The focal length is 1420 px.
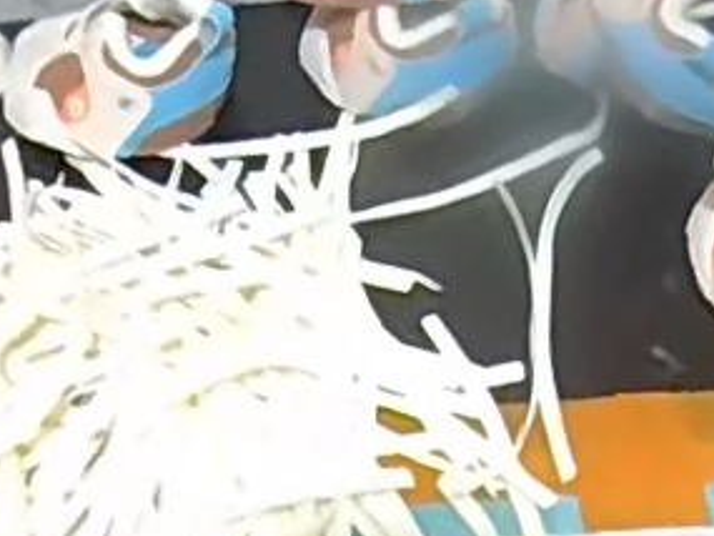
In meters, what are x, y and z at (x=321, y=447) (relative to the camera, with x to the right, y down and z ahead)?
(-0.012, 0.059, 0.471)

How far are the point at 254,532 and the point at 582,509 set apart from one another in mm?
107

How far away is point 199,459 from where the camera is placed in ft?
1.523

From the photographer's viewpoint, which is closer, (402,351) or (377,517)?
(377,517)

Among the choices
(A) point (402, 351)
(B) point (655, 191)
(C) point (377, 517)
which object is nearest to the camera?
(C) point (377, 517)

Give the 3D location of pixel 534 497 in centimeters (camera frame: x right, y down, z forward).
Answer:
(5.8, 7.5, 46.7)

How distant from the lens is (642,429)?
1.607 feet

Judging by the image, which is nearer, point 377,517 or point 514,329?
point 377,517

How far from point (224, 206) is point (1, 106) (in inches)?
5.84

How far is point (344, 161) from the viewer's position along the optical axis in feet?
2.002

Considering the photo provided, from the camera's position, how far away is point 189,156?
0.617 metres

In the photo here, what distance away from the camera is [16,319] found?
1.646ft

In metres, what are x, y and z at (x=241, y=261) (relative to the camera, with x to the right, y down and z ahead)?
(-0.043, -0.002, 0.531)

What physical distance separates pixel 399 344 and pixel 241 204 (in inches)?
4.25

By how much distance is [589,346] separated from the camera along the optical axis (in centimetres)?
52.1

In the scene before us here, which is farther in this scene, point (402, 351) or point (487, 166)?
point (487, 166)

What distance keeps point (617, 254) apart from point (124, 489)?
21.8 centimetres

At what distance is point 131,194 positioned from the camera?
0.583 m

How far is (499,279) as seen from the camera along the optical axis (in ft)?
1.792

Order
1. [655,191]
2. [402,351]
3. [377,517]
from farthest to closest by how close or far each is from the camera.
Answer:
[655,191], [402,351], [377,517]

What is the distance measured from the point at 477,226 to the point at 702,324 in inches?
3.87

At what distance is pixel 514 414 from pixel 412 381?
0.123 feet

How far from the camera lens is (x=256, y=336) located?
50.0cm
